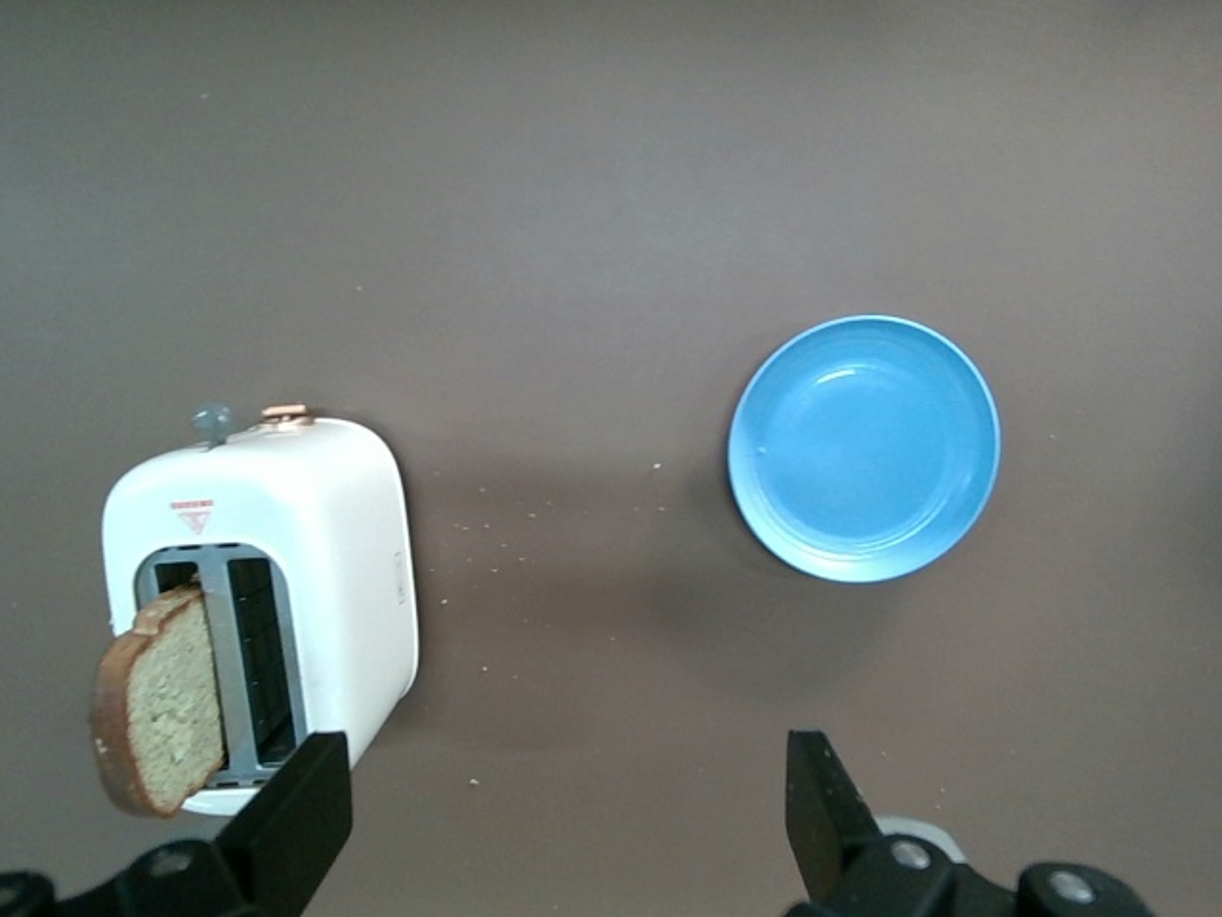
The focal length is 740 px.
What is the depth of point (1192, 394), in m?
0.560
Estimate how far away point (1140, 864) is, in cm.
62.6
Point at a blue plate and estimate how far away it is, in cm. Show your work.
Pixel: (863, 447)
Edges: (766, 546), (961, 350)
Size in pixels = √((961 - 766)² + (546 - 350)²) = 276 px
Physical size ≈ 19.9 cm
Distance = focal length · physical size / size in pixels = 740 · 19.9 / 276 = 53.4 cm
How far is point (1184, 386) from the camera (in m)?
0.559
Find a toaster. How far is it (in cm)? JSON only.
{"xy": [289, 574], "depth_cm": 41.2}
